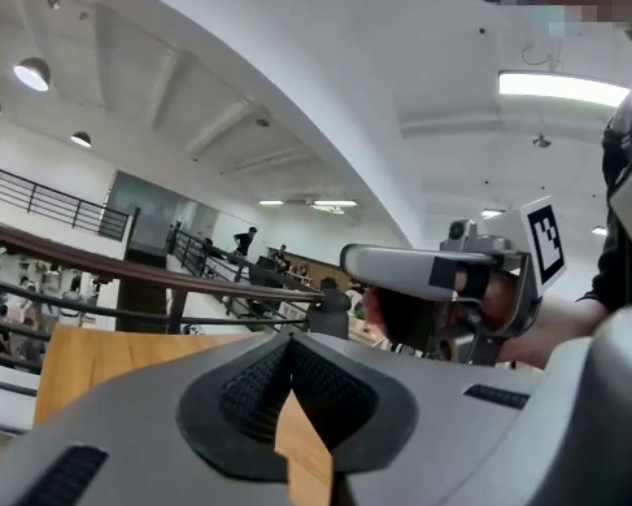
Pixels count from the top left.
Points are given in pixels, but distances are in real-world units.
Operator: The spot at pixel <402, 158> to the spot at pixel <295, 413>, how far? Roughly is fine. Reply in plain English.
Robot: Around 3.0 metres, point to point.
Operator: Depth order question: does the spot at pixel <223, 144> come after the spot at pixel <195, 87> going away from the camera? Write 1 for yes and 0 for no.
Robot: 1
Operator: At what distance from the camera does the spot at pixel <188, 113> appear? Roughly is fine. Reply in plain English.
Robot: 3.0 metres.
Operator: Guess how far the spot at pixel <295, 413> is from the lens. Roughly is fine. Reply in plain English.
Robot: Estimated at 0.5 metres.
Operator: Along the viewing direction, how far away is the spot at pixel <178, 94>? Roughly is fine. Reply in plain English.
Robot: 2.5 metres, roughly.
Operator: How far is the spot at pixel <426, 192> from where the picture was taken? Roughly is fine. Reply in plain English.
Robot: Approximately 3.4 metres.
